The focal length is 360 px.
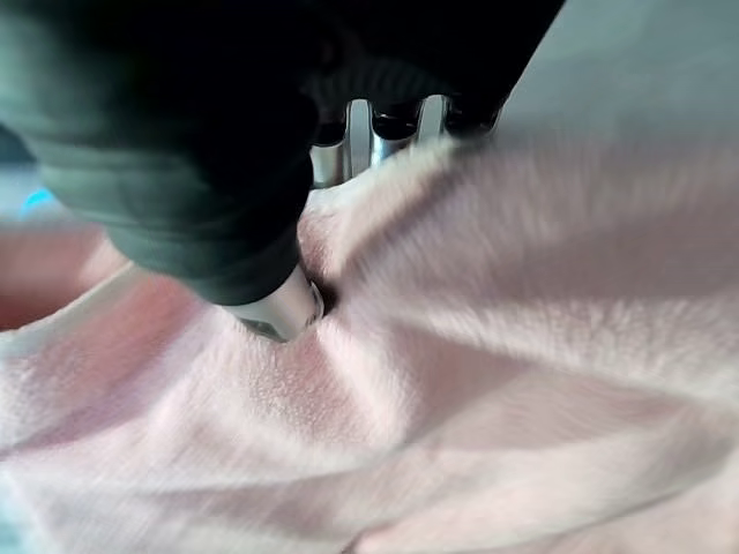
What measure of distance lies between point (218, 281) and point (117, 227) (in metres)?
0.025

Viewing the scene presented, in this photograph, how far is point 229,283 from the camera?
97 millimetres

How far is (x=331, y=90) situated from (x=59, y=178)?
0.184 feet

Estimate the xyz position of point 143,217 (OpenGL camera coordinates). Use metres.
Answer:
(-0.040, 0.015, -0.072)

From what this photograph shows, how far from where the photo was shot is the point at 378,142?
0.139 m

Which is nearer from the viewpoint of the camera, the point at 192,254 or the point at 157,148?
the point at 157,148

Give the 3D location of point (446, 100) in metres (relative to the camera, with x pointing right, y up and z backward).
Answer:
(0.033, 0.067, -0.127)

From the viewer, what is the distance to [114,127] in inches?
2.17

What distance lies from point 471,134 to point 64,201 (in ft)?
0.424

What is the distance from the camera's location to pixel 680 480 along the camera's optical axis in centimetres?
14.3

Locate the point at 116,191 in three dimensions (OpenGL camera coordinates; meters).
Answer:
(-0.042, 0.018, -0.066)

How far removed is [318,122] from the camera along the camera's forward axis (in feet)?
0.262

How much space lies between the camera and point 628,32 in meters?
0.217

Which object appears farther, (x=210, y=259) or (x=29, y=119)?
(x=210, y=259)

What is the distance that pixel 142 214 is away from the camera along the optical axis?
7.1 centimetres

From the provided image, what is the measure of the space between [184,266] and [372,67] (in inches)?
2.47

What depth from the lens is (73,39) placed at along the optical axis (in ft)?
0.152

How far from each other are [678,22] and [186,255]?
0.305 m

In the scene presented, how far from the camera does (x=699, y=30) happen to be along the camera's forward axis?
0.206 metres

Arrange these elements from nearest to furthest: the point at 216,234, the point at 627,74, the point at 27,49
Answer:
the point at 27,49 < the point at 216,234 < the point at 627,74

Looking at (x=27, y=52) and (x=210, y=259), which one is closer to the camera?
(x=27, y=52)

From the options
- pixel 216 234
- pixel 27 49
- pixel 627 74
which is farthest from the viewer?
pixel 627 74

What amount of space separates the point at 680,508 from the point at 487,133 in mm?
169
